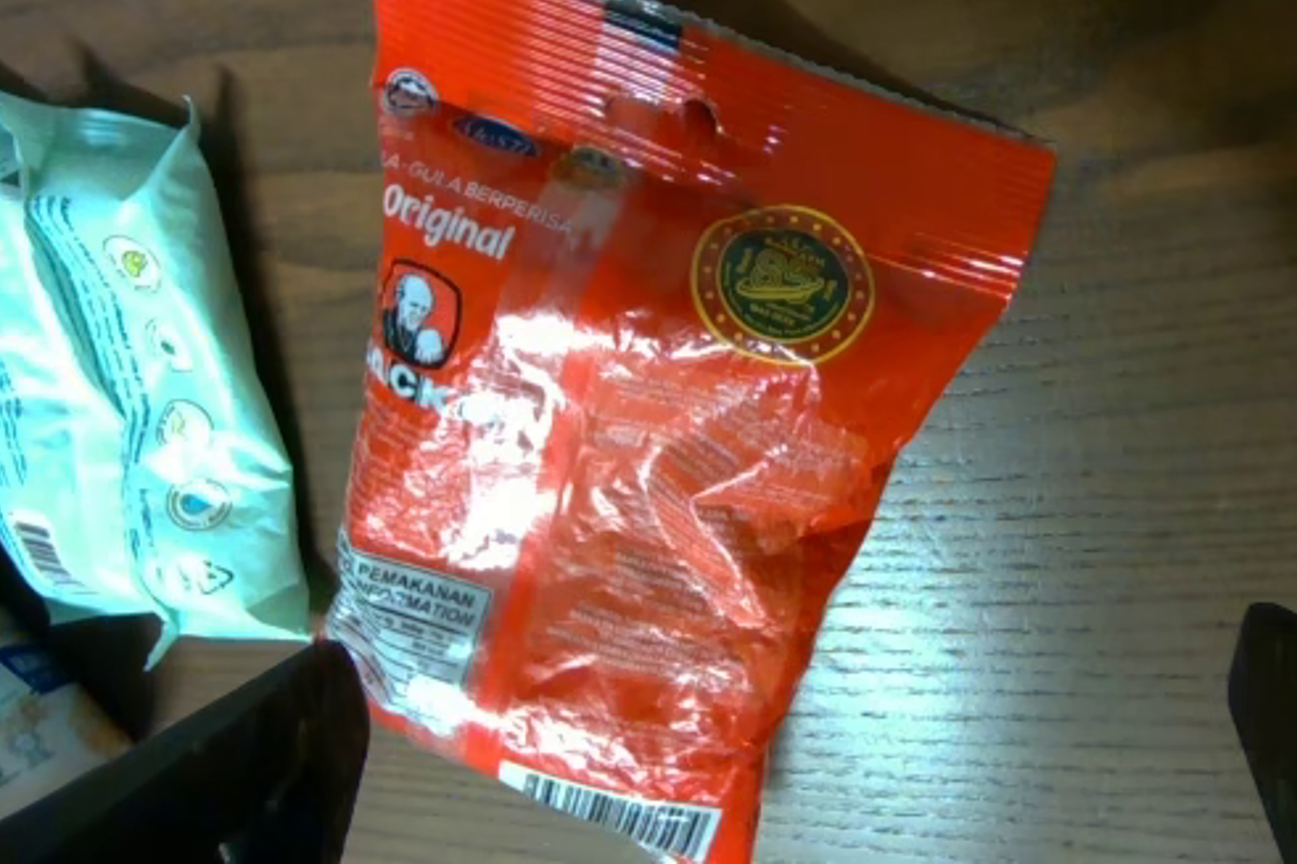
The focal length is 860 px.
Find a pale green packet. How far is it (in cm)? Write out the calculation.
Pixel: (130, 468)
Edges: (29, 102), (175, 634)
Size in pixels = sqrt((175 - 29)^2 + (634 - 102)^2) = 552 px
Actual size: about 12.3 cm
Depth = focal length * actual size / size in pixels = 860 * 12.3 / 552 = 19.2 cm
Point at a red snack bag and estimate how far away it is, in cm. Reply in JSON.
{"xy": [711, 239], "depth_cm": 13.6}
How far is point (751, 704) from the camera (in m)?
0.159
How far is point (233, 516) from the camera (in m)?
0.194
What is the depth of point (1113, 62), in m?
0.135
